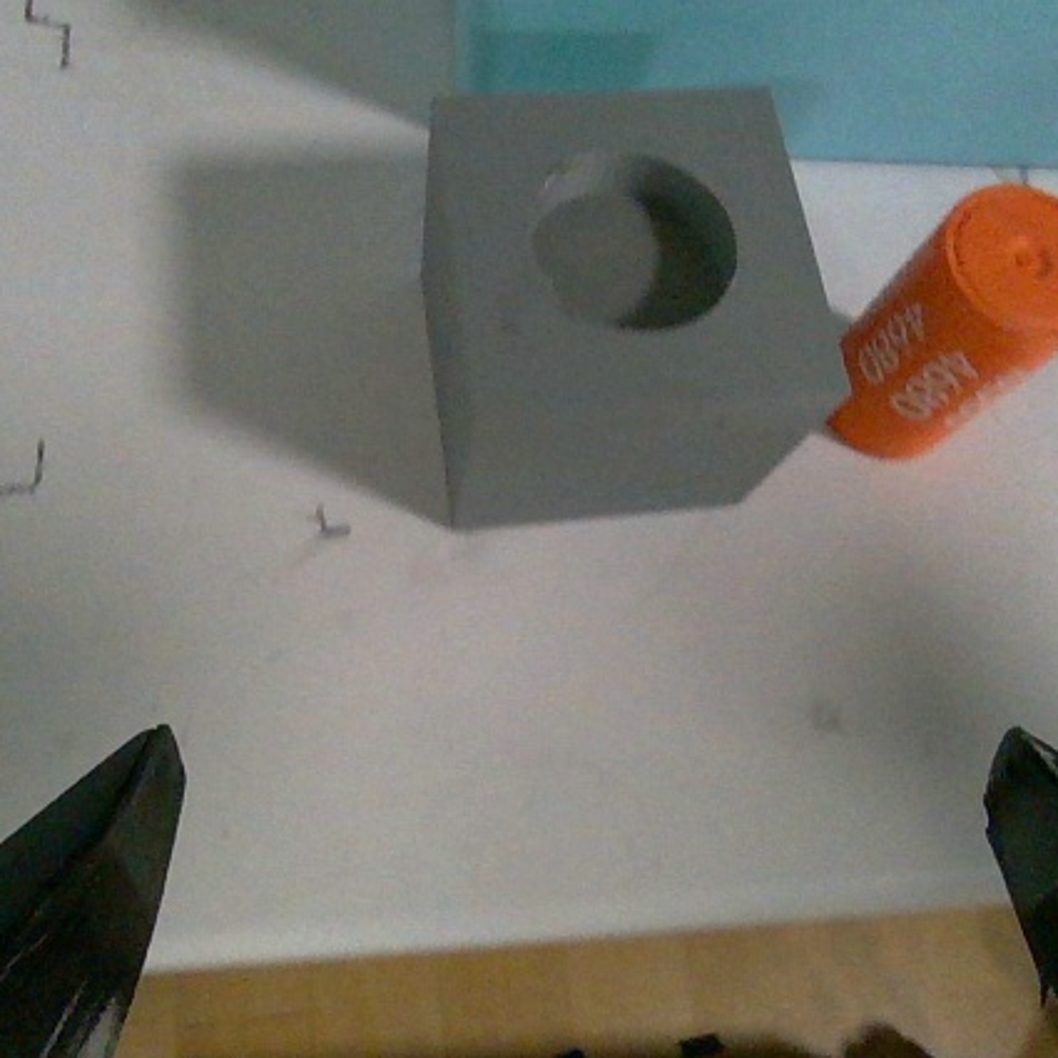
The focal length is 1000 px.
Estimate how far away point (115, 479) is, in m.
0.291
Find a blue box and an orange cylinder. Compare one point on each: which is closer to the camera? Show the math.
Blue box: at (909, 41), depth ≈ 28.9 cm
Orange cylinder: at (1014, 272), depth ≈ 24.4 cm
Comparison: 24.4 < 28.9
Answer: orange cylinder
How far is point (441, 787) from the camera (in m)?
0.268
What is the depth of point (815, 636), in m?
0.291
